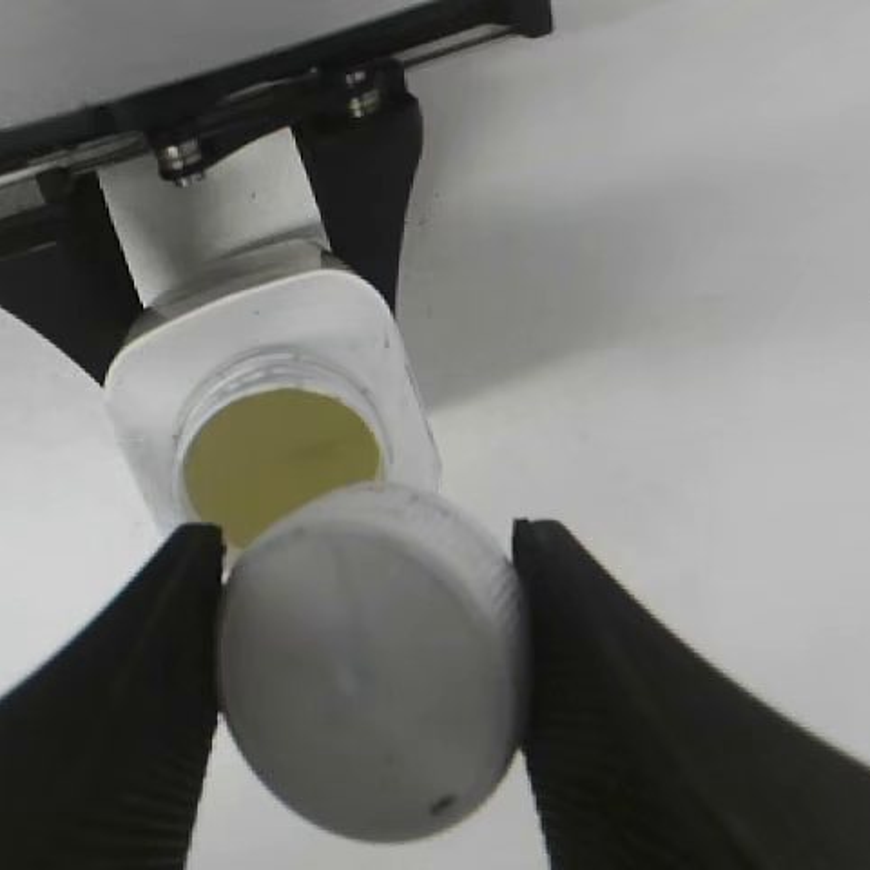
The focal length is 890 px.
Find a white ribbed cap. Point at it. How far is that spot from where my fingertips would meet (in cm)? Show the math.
Where the fingertips would meet: pixel (371, 588), depth: about 12.1 cm
White ribbed cap: pixel (372, 633), depth: about 10.3 cm
Forward = object depth - fingertip depth = 10.3 - 12.1 = -1.8 cm
Right of the fingertips: about 0.0 cm
Down from the fingertips: about 0.1 cm
Total distance = sqrt(forward^2 + right^2 + down^2) = sqrt((-1.8)^2 + 0.0^2 + 0.1^2) = 1.8 cm
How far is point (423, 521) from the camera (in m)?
0.10
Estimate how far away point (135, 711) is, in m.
0.08
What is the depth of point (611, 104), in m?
0.26
